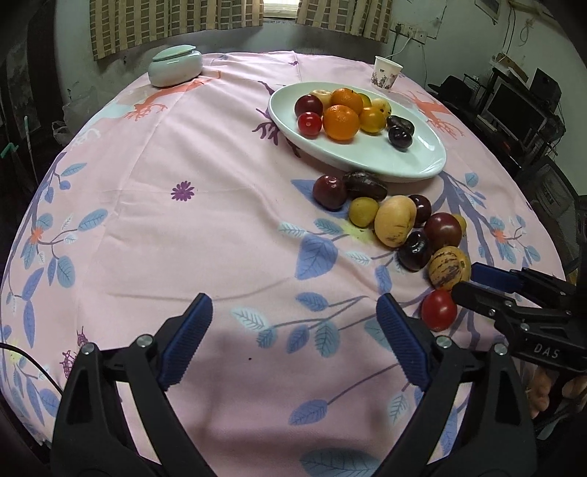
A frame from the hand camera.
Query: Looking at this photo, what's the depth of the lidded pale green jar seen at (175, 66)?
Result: 34.8 cm
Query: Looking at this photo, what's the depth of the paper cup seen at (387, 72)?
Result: 40.4 cm
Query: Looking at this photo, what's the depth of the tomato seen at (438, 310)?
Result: 13.5 cm
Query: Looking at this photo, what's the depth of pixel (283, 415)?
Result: 10.3 cm
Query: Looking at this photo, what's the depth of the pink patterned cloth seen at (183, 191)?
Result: 20.3 cm
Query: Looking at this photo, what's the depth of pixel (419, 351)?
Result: 6.6 cm
